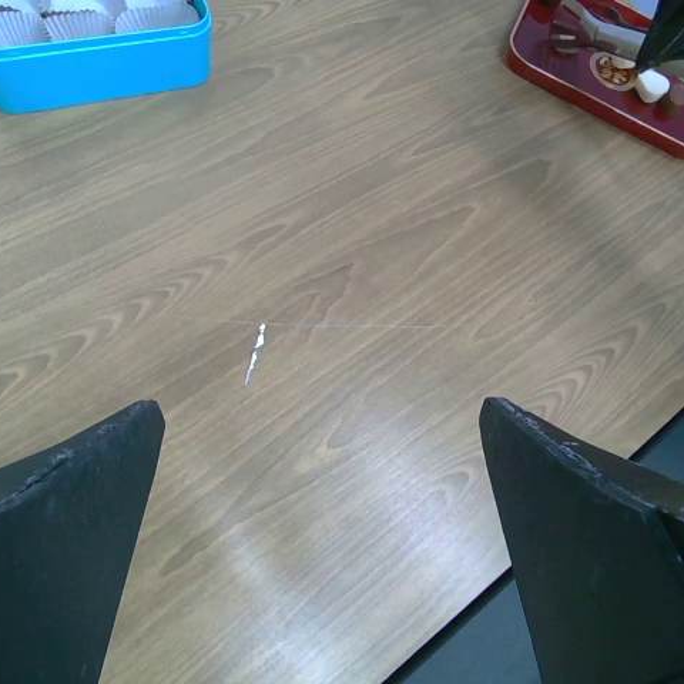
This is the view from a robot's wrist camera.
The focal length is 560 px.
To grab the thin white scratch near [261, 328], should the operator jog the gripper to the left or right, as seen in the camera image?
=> left
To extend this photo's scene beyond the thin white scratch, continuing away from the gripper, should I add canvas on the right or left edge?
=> left
